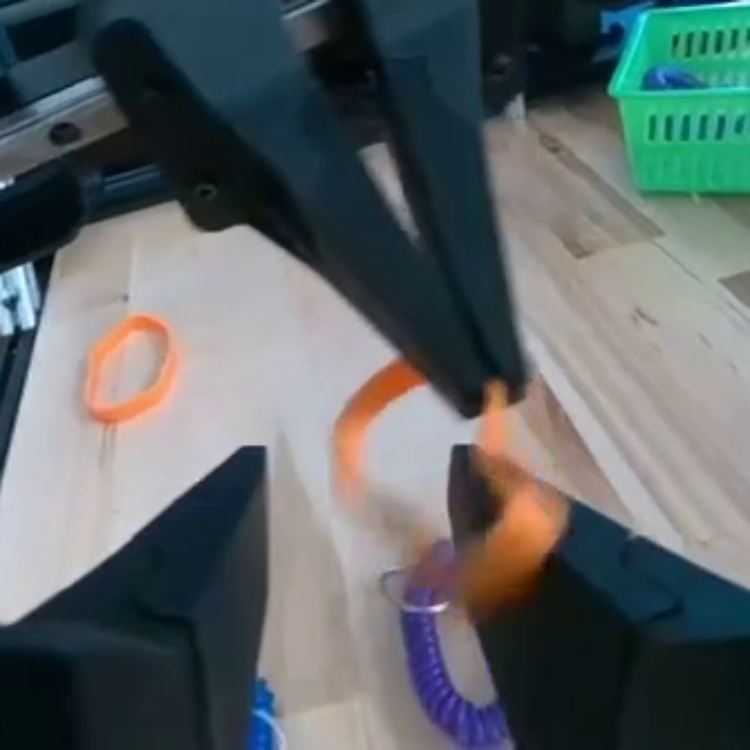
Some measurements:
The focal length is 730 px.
> Determine whether the purple coil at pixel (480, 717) must be displaced right or left in the image frame to align with the gripper.
Options: right | left
left
> For the gripper to avoid the purple coil, is the correct image-space direction down or up?
Options: up | down
up
